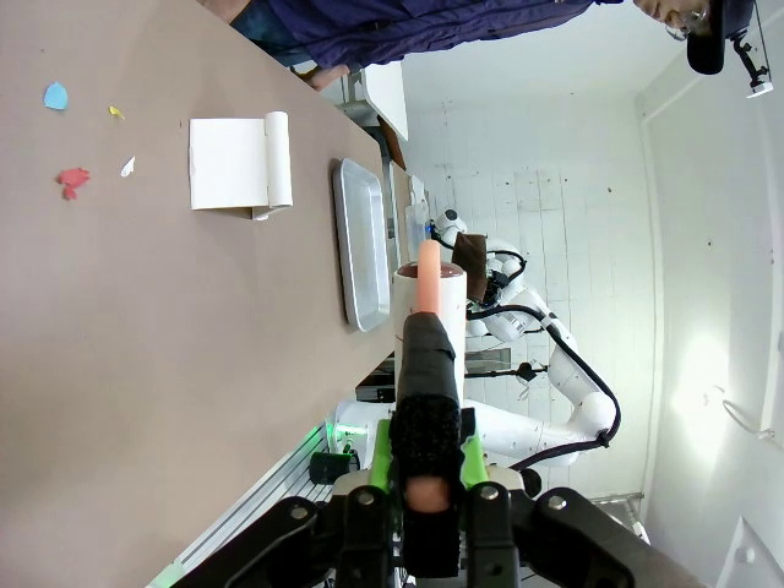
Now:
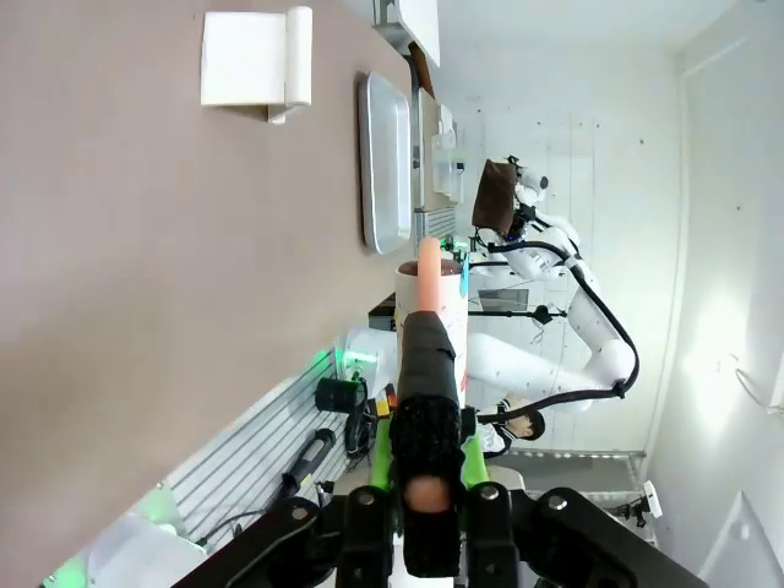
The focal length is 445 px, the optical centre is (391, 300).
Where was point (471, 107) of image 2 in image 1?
[440, 174]
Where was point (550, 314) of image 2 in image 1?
[534, 370]
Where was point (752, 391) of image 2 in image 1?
[741, 419]
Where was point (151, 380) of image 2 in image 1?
[162, 466]
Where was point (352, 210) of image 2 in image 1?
[333, 293]
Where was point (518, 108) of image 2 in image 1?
[487, 170]
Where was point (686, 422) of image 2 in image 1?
[680, 458]
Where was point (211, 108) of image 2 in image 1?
[199, 211]
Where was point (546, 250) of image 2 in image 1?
[522, 312]
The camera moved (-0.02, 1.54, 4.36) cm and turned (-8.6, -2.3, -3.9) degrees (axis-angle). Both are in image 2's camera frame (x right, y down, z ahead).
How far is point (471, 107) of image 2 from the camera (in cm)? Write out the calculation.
In image 1: (440, 174)
Lens distortion: too large to triangulate
Estimated depth ≈ 343.1 cm
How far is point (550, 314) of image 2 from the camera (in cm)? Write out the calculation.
In image 1: (534, 370)
Lens distortion: small
Without the rotation = (534, 370) rotated by (8.6, 2.3, 3.9) degrees = (549, 313)
Parallax in x = 549 - 550 = -1 px, too small to triangulate
Estimated depth ≈ 249.2 cm
